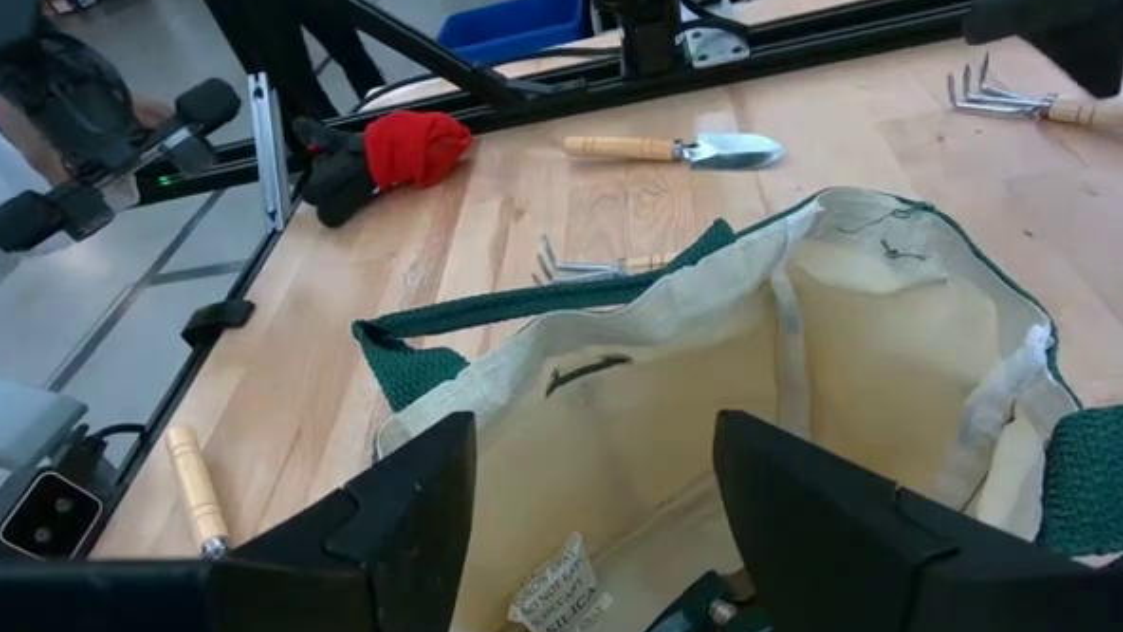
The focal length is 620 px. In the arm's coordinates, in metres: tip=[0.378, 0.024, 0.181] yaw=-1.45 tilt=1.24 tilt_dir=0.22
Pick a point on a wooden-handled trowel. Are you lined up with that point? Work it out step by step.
Wooden-handled trowel: pixel (723, 148)
Where the gripper would land if lowered vertically: below the picture
Error right in the picture ≈ 0.099 m
Error up in the picture ≈ 0.381 m
Picture right, in the arm's axes = (cos(yaw), sin(yaw)) = (cos(-1.45), sin(-1.45)) = (0.121, -0.993)
Picture up, in the arm's axes = (-sin(yaw), cos(yaw)) = (0.993, 0.121)
Move = error right · picture right + error up · picture up = 0.099 · (0.121, -0.993) + 0.381 · (0.993, 0.121) = (0.390, -0.052) m
New position = tip + move = (0.378, 0.024) + (0.390, -0.052) = (0.768, -0.028) m
Distance to move = √(0.390² + (-0.052)²) = 0.393 m
Lined up (within 0.02 m)? 0.393 ≥ 0.02, so no
